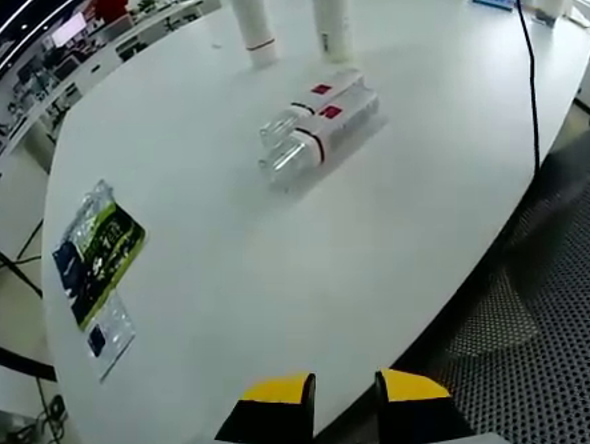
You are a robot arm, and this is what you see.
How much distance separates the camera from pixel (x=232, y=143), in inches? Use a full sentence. The camera is separated from pixel (x=232, y=143) by 10.5 inches.
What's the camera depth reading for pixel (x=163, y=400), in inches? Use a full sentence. Relative to the camera, pixel (x=163, y=400) sits at a depth of 5.8 inches.
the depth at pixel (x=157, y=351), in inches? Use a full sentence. Pixel (x=157, y=351) appears at a camera distance of 6.6 inches.
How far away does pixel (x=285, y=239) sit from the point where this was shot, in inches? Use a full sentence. The depth of pixel (x=285, y=239) is 7.5 inches.
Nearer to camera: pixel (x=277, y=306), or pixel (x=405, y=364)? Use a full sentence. Between pixel (x=277, y=306) and pixel (x=405, y=364), the one closer to the camera is pixel (x=405, y=364).
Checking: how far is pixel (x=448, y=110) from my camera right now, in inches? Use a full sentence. Pixel (x=448, y=110) appears at a camera distance of 9.2 inches.
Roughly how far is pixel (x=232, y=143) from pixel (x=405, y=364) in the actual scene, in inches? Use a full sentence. Pixel (x=405, y=364) lies at a distance from pixel (x=232, y=143) of about 9.5 inches.
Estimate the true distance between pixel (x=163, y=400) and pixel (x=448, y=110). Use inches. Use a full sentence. Going straight from pixel (x=163, y=400) to pixel (x=448, y=110) covers 13.6 inches.
